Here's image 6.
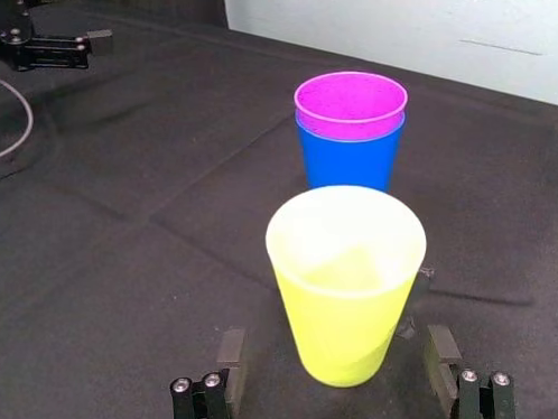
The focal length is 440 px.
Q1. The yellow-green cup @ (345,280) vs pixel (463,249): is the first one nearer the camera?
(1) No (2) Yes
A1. (2)

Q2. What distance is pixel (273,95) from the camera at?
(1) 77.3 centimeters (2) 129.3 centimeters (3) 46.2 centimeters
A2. (3)

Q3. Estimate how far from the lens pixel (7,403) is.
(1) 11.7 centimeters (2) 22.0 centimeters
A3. (2)

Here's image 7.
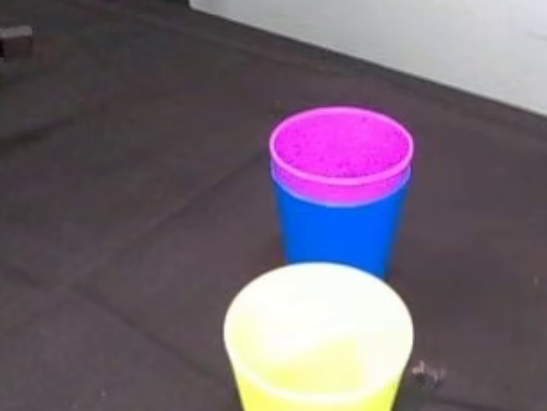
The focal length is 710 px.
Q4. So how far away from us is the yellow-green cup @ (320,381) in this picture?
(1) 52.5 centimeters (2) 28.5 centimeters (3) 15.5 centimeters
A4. (2)

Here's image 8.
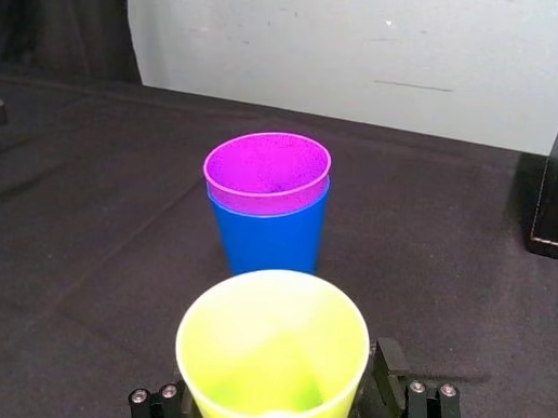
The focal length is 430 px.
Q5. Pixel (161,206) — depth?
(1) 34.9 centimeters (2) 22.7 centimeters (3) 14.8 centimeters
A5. (1)

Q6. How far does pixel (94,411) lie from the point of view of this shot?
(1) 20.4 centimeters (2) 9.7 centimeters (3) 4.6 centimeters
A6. (1)

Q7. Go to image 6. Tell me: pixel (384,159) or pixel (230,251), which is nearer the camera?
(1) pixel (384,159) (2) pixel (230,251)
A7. (1)

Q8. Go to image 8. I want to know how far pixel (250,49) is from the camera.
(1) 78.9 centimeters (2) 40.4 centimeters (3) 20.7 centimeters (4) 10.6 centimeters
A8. (1)

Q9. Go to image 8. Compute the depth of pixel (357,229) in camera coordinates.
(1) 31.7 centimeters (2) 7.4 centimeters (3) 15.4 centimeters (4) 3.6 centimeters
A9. (1)

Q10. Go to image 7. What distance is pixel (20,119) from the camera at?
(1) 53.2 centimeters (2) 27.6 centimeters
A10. (1)

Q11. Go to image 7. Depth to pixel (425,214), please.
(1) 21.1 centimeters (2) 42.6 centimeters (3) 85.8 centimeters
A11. (2)

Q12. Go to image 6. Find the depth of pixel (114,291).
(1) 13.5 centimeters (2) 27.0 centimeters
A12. (2)

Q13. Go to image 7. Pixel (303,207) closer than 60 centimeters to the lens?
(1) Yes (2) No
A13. (1)

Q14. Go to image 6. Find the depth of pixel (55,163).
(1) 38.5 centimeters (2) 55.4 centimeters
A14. (1)

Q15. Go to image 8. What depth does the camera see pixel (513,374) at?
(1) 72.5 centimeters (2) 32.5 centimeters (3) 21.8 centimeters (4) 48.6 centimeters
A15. (3)

